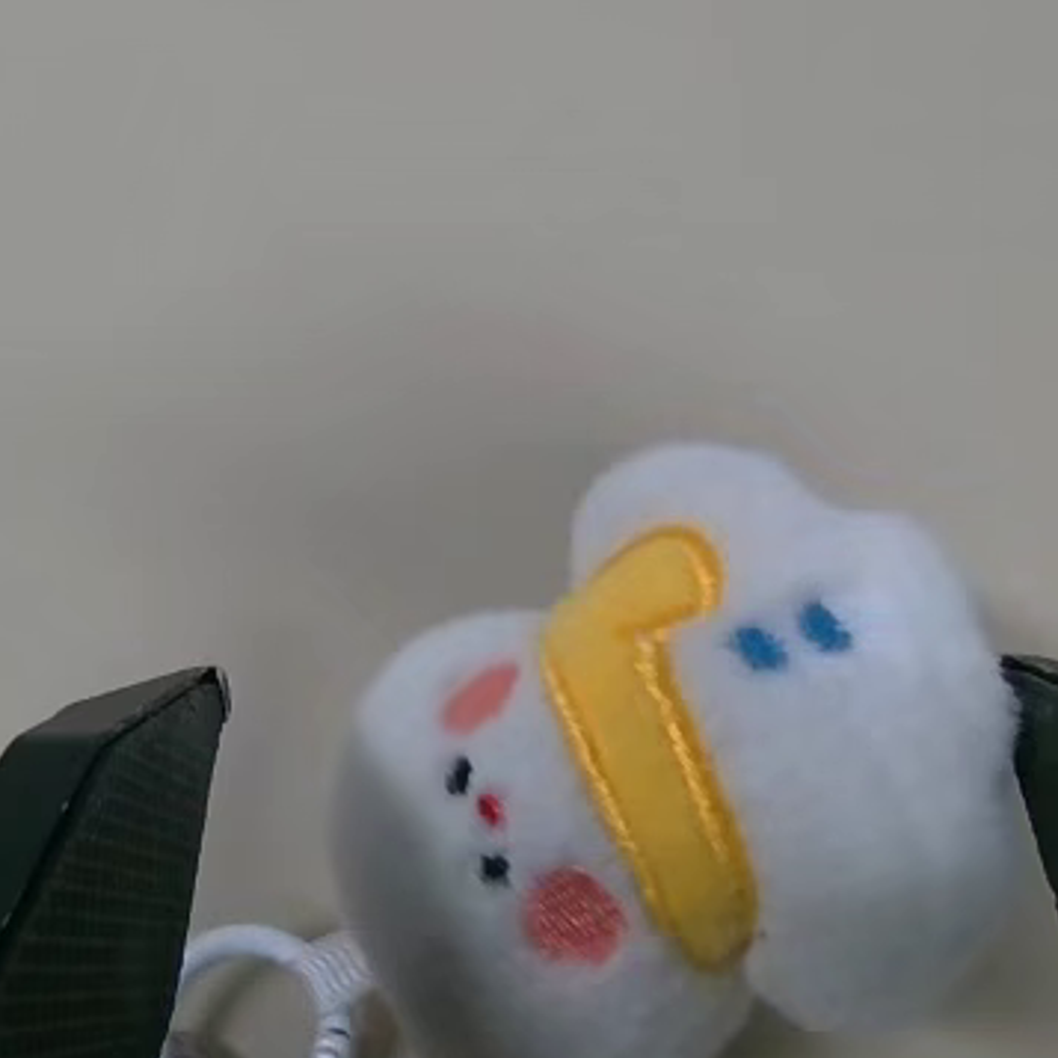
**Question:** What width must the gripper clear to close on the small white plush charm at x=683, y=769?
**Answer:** 6.0 cm

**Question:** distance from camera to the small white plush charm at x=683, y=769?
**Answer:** 9.0 cm

